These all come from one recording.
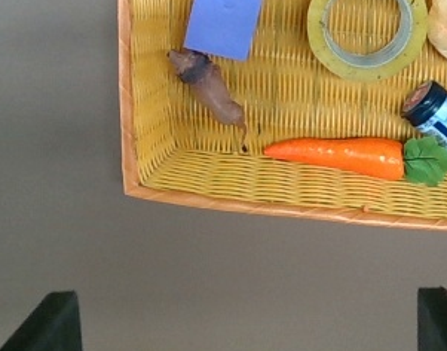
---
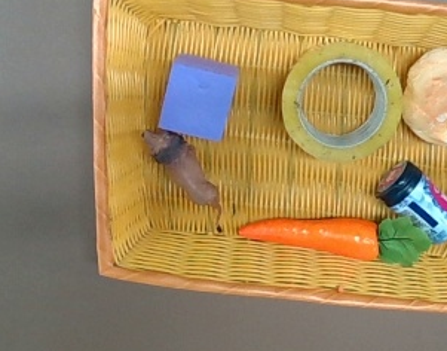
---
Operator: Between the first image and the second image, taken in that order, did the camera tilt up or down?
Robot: Up
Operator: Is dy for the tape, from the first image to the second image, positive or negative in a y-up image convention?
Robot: Negative
